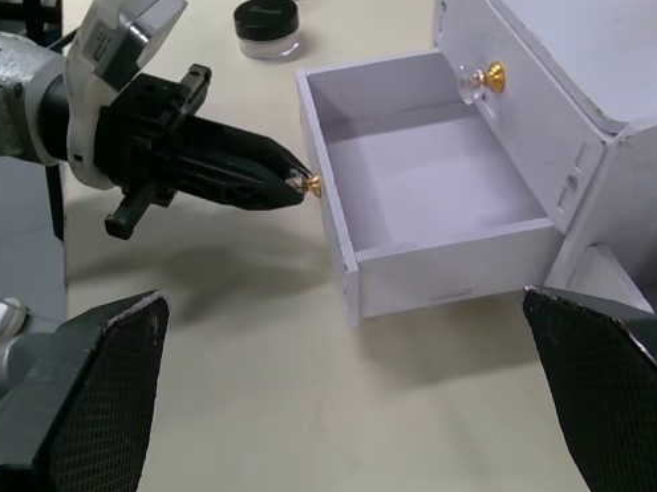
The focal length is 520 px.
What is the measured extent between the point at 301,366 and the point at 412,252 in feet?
0.28

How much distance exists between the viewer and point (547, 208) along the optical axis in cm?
22.3

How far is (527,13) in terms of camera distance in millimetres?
216

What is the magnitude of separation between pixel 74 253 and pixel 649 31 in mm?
312

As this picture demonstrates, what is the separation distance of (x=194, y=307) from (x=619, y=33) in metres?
0.23

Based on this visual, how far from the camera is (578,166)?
0.20 metres

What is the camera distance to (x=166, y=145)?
25.9 cm

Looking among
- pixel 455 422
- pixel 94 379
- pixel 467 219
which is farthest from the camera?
pixel 467 219

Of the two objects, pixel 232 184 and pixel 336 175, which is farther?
pixel 336 175

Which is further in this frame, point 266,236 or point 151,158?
point 266,236

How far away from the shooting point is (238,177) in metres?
0.26

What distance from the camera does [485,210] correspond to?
0.29m

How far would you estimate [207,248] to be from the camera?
311mm

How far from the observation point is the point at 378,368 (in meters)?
0.26

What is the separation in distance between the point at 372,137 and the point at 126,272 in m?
0.17

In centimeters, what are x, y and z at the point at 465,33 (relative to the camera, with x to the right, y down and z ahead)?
(6.7, -10.4, 26.0)

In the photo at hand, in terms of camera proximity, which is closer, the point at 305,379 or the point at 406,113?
the point at 305,379

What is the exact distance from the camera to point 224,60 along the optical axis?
17.05 inches

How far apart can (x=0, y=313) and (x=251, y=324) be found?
1137 mm

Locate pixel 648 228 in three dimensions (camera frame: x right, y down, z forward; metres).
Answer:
(0.129, -0.007, 0.216)

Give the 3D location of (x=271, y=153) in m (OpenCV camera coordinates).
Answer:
(-0.030, -0.049, 0.275)

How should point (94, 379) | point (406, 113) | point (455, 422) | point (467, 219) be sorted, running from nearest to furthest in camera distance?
1. point (94, 379)
2. point (455, 422)
3. point (467, 219)
4. point (406, 113)
